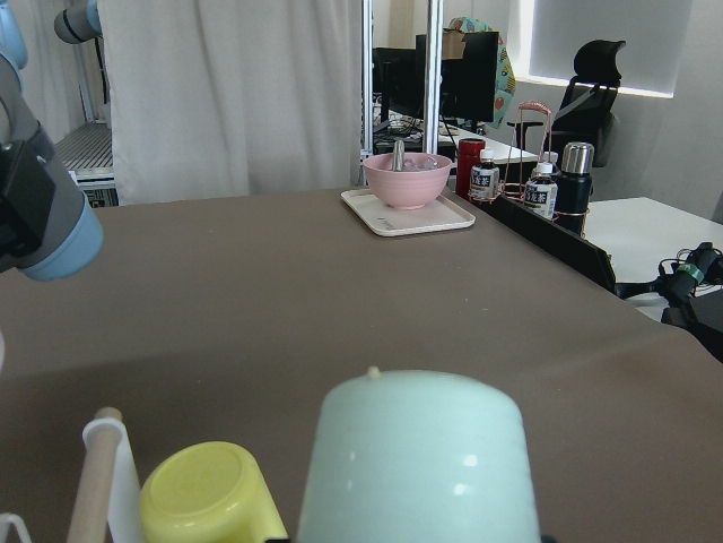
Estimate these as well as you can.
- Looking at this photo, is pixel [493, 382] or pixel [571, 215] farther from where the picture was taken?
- Pixel [571, 215].
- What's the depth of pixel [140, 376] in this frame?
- 60.5 cm.
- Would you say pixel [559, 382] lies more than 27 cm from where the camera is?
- Yes.
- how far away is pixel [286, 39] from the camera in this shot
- 169.5 cm.
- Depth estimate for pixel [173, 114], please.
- 168.7 cm.
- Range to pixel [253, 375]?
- 60.5 cm.
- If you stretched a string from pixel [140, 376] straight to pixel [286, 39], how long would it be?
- 139.5 cm.
